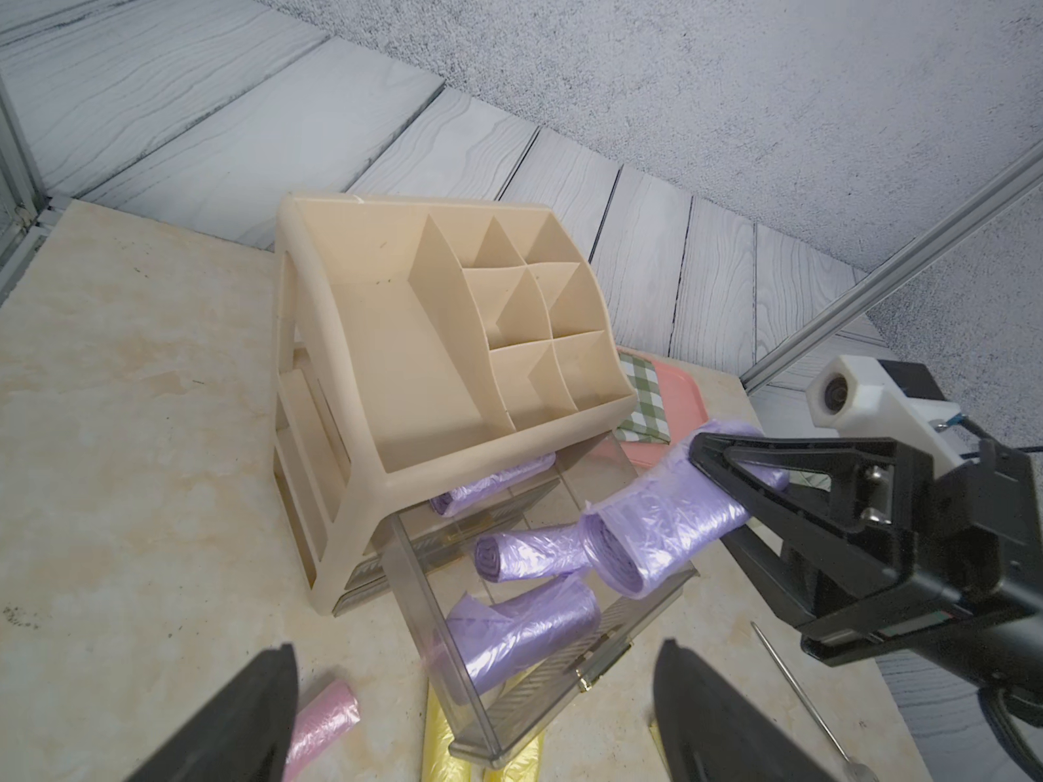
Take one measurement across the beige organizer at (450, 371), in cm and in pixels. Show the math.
Actual span ≈ 24.8 cm
Opposite edges: (276, 403), (634, 406)
Span in the image = √((634 - 276)² + (406 - 403)²) = 358 px
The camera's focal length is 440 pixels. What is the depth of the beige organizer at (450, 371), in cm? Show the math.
Depth = focal length · actual span / span in the image = 440 · 24.8 / 358 = 30.5 cm
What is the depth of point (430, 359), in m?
0.283
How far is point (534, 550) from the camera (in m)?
0.273
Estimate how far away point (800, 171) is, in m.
0.591
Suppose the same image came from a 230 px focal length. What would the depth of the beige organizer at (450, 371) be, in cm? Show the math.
Depth = focal length · actual span / span in the image = 230 · 24.8 / 358 = 15.9 cm
